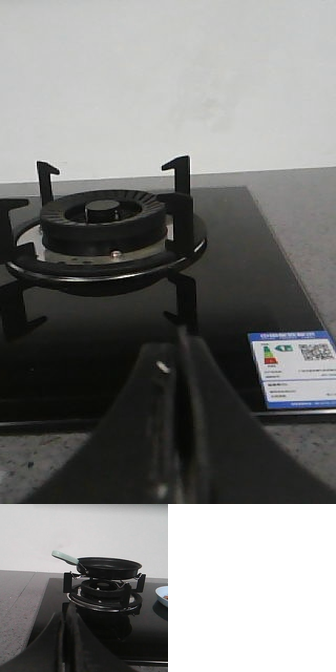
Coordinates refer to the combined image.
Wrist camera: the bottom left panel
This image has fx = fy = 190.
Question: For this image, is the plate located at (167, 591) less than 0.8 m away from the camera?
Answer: yes

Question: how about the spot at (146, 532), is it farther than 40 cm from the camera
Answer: yes

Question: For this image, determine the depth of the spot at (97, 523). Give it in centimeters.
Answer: 69.6 cm

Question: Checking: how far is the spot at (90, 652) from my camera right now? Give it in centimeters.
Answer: 7.5 cm

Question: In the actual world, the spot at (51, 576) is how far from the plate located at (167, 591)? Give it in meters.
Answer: 0.368 m

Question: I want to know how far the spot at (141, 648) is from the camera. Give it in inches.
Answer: 11.6 in

